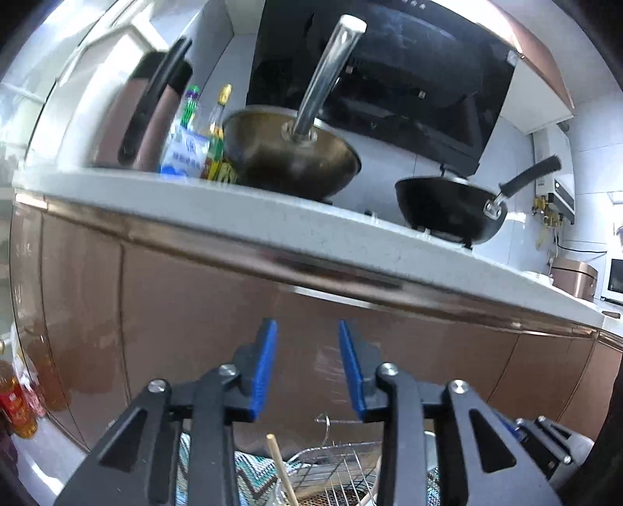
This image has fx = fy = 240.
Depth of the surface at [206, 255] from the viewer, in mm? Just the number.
222
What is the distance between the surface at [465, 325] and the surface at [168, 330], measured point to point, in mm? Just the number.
352
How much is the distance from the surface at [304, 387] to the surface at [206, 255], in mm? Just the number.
177
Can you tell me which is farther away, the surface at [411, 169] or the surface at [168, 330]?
surface at [411, 169]
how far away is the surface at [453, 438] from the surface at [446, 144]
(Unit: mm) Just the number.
912
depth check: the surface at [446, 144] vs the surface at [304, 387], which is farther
surface at [446, 144]
